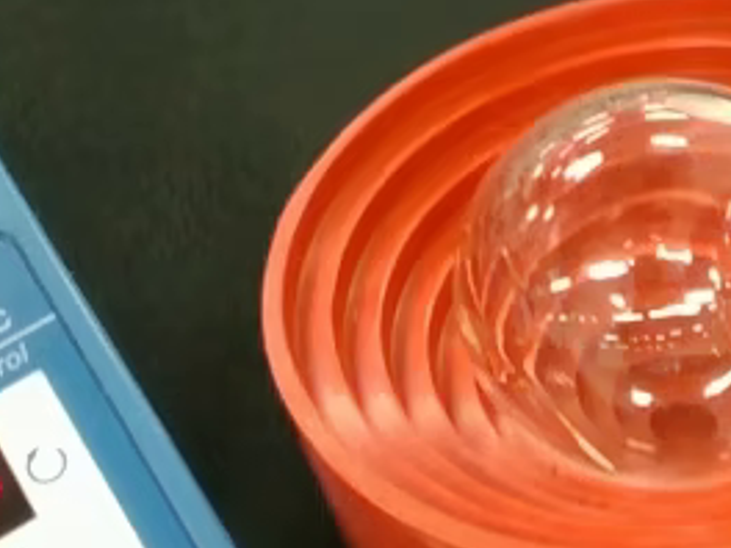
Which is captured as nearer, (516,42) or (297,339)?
(297,339)

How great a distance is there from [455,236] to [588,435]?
4.0cm

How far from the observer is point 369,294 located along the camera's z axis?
21.5cm

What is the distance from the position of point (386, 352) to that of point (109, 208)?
0.10 meters

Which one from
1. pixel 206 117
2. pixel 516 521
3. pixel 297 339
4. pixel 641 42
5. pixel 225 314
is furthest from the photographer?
pixel 206 117

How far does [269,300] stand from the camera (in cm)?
20.5

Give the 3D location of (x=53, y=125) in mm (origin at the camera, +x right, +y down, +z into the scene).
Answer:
(-59, -28, 319)

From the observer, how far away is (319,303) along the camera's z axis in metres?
0.21

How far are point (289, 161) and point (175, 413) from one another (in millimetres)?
56

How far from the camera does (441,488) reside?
0.617ft

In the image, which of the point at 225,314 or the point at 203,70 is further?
the point at 203,70

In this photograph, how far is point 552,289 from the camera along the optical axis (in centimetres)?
19.3

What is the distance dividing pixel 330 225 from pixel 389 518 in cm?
5.0

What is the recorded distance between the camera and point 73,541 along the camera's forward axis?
192mm

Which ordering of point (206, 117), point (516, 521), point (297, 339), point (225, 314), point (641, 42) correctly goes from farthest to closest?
point (206, 117)
point (225, 314)
point (641, 42)
point (297, 339)
point (516, 521)

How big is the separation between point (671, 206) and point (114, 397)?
0.07m

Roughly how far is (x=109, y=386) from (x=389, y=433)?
1.33 inches

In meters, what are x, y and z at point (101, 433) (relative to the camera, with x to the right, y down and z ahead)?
(-0.031, 0.019, 0.197)

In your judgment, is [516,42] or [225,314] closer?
[516,42]

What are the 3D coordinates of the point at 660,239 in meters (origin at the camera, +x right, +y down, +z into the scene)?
(0.033, -0.004, 0.190)

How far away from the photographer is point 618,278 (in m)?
0.19

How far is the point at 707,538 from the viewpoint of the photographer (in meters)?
0.17

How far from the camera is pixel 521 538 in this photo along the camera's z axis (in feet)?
0.58
